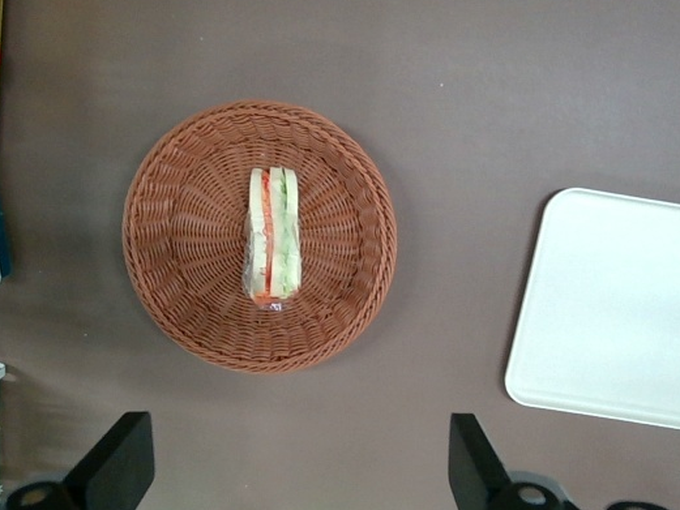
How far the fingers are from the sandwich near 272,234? About 13.9 in.
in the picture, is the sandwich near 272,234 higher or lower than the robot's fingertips Higher.
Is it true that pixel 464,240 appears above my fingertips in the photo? Yes.
